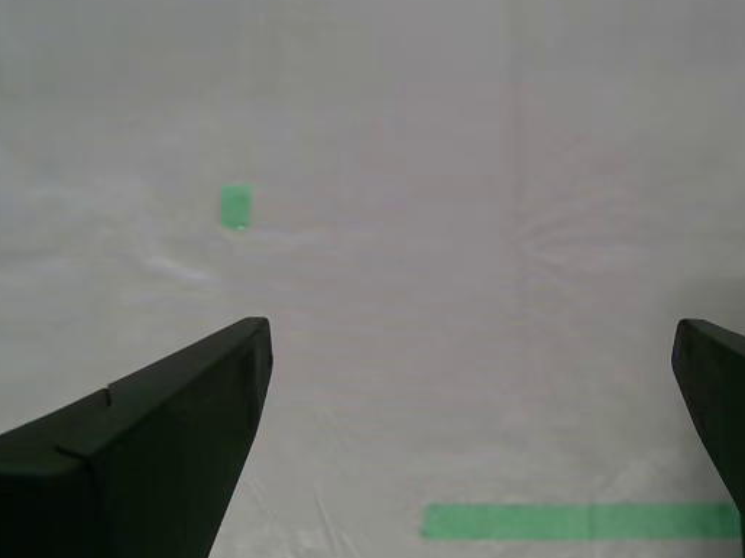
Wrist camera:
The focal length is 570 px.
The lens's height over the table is 337 mm.
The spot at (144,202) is 0 mm above the table.
